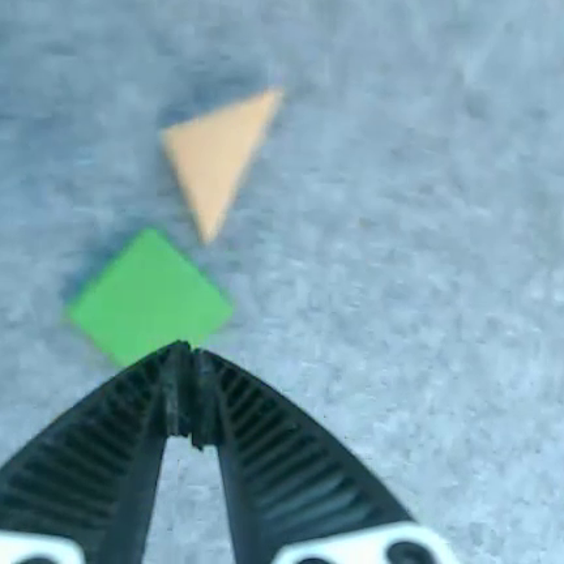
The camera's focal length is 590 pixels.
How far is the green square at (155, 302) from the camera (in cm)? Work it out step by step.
Physical span ≈ 3.4 cm
Edges: (107, 351), (192, 266)
Span in pixels = √((192 - 107)² + (351 - 266)²) = 120 px
Depth = focal length × physical span / span in pixels = 590 × 3.4 / 120 = 16.7 cm
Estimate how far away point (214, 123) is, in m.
0.155
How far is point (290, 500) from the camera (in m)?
0.085
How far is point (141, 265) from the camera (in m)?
0.163
